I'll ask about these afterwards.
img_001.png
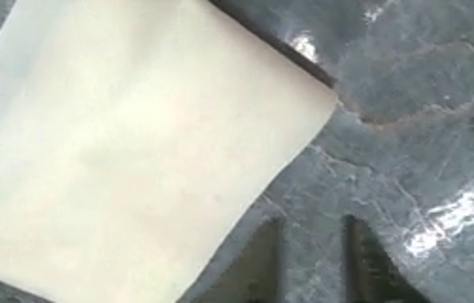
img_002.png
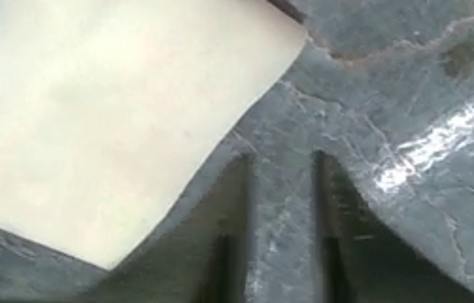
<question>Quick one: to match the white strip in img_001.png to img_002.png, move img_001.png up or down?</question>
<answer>Up.</answer>
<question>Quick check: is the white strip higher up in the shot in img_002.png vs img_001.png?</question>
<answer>Yes.</answer>
